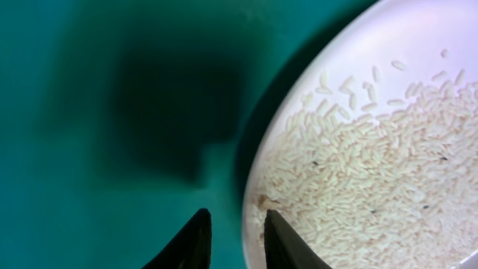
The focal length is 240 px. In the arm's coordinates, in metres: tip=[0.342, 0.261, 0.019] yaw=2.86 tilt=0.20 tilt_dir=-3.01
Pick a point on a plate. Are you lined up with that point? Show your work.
Plate: pixel (402, 52)
Where the gripper would land: (230, 198)
Offset right in the picture ~ 0.068 m
Offset up in the picture ~ 0.062 m
Picture right, in the arm's axes = (cos(yaw), sin(yaw)) = (cos(2.86), sin(2.86)) = (-0.961, 0.278)
Picture up, in the arm's axes = (-sin(yaw), cos(yaw)) = (-0.278, -0.961)
Move = offset right * picture right + offset up * picture up = 0.068 * (-0.961, 0.278) + 0.062 * (-0.278, -0.961) = (-0.083, -0.041) m
Goal = tip + move = (0.342, 0.261) + (-0.083, -0.041) = (0.259, 0.220) m
Distance to move = sqrt((-0.083)**2 + (-0.041)**2) = 0.093 m
Lined up (within 0.02 m)? 0.093 >= 0.02, so no
